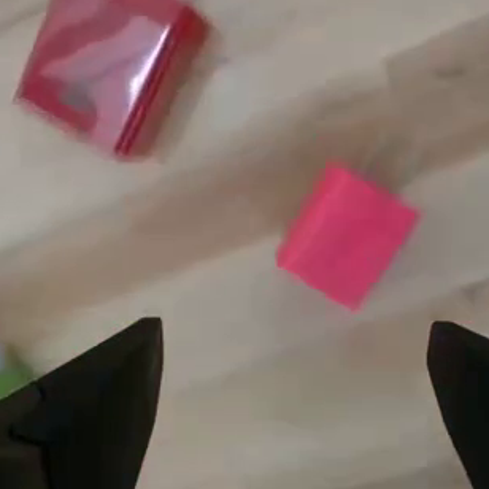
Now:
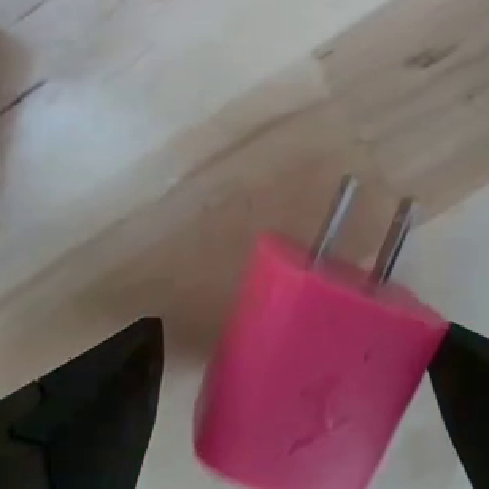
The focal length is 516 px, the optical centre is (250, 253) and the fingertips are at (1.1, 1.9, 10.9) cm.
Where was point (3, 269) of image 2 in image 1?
[184, 159]
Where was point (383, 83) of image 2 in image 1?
[422, 82]
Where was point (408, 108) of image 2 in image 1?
[435, 100]
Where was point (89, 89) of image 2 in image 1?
[252, 66]
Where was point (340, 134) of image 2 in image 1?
[389, 110]
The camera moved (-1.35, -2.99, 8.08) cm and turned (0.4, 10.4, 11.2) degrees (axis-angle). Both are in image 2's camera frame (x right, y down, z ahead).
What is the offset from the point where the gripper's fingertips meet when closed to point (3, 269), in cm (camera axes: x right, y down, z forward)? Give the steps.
Same point in image 1: (184, 159)
Lens distortion: small
With the camera's turn undone = (184, 159) rotated by (-0.4, -10.4, -11.2) degrees = (68, 183)
Shift in y = 183 - 269 = -86 px
Pixels from centre = 183 - 253 = -70 px
Depth = (focal length · move down - pixels from centre · move ahead) / shift = (516 · (-2.99) - (-70) · 8.08) / (-86) = (-1542.84 - (-565.6)) / (-86) = -977.24 / (-86) = 11.4 cm
Right of the camera = (x - centre x) · depth / focal length = (3 - 250) · 11.4 / 516 = -5.5 cm
Down from the camera = (y - centre y) · depth / focal length = (269 - 253) · 11.4 / 516 = 0.4 cm
From the fingertips = (right, down, depth) - fingertips = (-5.5, 0.4, 11.4) - (1.1, 1.9, 10.9) = (-6.6, -1.5, 0.5) cm
Would the fingertips close on that exact spot? no
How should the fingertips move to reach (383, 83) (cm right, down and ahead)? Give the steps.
Same point in image 1: (422, 82)
Lens distortion: small
With the camera's turn undone = (422, 82) rotated by (-0.4, -10.4, -11.2) degrees = (289, 72)
Shift in x = 289 - 383 = -94 px
Pixels from centre = 289 - 250 = 39 px
Depth = (focal length · move right - pixels from centre · move ahead) / shift = (516 · (-1.35) - 39 · 8.08) / (-94) = (-696.6 - 315.12) / (-94) = -1011.72 / (-94) = 10.8 cm
Right of the camera = (x - centre x) · depth / focal length = (383 - 250) · 10.8 / 516 = 2.8 cm
Down from the camera = (y - centre y) · depth / focal length = (83 - 253) · 10.8 / 516 = -3.6 cm
From the fingertips = (right, down, depth) - fingertips = (2.8, -3.6, 10.8) - (1.1, 1.9, 10.9) = (1.7, -5.5, -0.1) cm
Would the fingertips close on that exact spot? no
